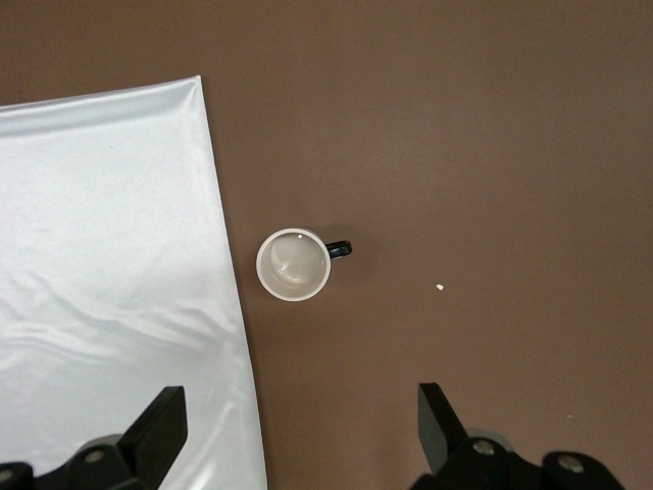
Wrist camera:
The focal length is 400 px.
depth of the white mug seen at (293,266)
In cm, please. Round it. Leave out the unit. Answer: 59
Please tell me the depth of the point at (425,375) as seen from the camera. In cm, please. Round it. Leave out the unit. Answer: 61
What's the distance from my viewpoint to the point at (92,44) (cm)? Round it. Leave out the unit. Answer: 56
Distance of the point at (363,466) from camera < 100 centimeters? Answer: yes
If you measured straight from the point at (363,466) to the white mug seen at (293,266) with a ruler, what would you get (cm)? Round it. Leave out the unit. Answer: 34
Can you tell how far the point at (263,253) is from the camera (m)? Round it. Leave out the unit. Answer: 0.53
